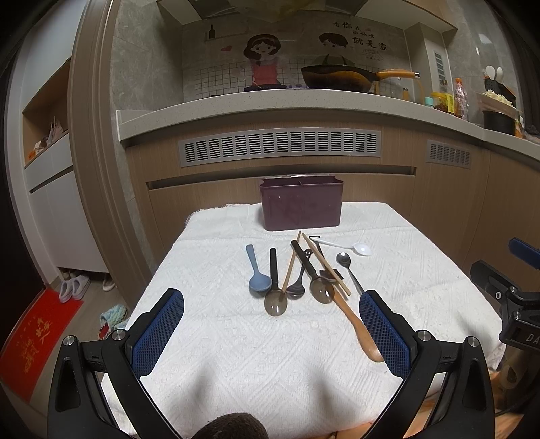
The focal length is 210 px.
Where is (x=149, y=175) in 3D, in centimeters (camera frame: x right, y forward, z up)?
(-38.6, 56.2, 16.8)

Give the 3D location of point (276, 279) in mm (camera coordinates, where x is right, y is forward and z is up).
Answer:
(9, 326, -82)

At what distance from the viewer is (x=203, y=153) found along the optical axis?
53.9cm

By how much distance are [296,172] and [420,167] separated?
1.407 feet

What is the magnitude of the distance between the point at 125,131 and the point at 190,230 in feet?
1.274

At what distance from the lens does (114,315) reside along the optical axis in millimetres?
756

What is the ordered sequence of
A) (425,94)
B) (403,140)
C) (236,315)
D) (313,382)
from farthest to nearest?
(425,94) > (403,140) > (236,315) > (313,382)

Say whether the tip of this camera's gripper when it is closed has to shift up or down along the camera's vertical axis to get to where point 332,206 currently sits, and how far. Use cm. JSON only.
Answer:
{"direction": "up", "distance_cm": 8.4}

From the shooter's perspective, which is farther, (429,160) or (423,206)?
(423,206)

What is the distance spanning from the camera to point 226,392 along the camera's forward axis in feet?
0.534

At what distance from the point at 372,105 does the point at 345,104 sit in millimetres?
82

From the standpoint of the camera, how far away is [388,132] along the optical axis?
50.1 cm

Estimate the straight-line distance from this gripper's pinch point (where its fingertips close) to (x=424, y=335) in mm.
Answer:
96

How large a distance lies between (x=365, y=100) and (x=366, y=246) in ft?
1.294

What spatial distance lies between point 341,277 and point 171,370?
0.279m

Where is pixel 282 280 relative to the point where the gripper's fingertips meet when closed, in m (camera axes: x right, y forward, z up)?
(0.019, 0.195, -0.049)

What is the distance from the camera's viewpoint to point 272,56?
826mm

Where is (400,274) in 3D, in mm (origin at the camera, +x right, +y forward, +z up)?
(225, 302, -81)

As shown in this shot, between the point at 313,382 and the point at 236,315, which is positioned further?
the point at 236,315

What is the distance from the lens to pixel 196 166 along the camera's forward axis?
55.7 centimetres

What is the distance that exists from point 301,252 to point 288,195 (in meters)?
0.128

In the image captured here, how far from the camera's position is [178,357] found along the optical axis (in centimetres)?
19.9

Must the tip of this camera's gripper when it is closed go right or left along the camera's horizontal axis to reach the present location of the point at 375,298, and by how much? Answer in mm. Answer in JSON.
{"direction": "right", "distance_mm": 53}

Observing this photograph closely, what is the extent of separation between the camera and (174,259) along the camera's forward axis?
0.392 metres

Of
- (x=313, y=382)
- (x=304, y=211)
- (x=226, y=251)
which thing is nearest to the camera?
(x=313, y=382)

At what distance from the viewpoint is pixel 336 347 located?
20.5 cm

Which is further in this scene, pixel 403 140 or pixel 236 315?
pixel 403 140
